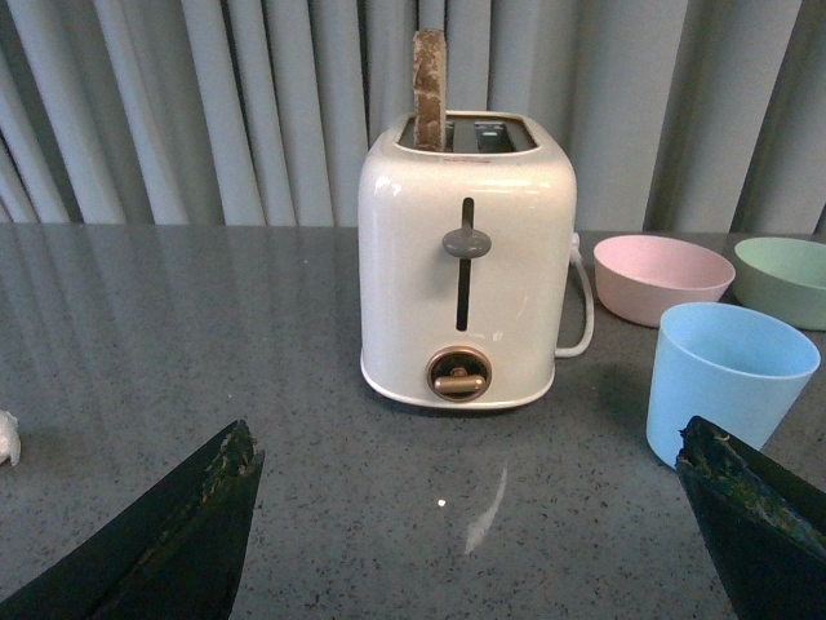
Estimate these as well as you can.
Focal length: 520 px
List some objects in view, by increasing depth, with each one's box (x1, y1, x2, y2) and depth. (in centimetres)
- white toaster: [359, 112, 576, 409], 24.0 cm
- brown bread slice: [413, 30, 447, 151], 30.0 cm
- light blue cup: [647, 302, 821, 468], 30.4 cm
- pink bowl: [594, 235, 736, 327], 51.1 cm
- green bowl: [733, 238, 826, 331], 51.2 cm

